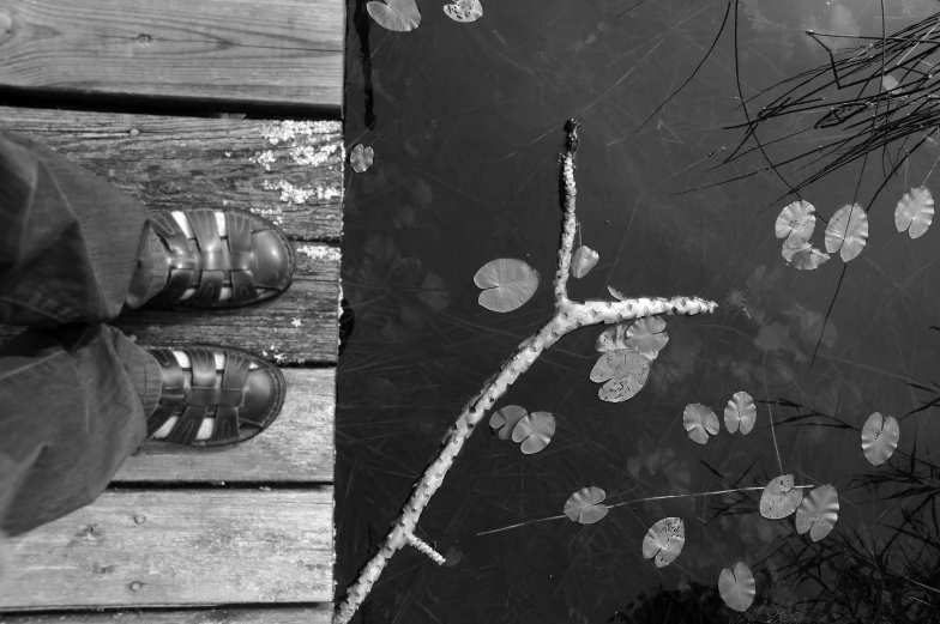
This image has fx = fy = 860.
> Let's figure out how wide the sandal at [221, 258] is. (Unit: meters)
0.109m
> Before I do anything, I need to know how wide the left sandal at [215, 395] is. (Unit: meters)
0.110m
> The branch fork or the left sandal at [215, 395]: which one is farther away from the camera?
the branch fork
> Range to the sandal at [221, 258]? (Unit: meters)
0.941m
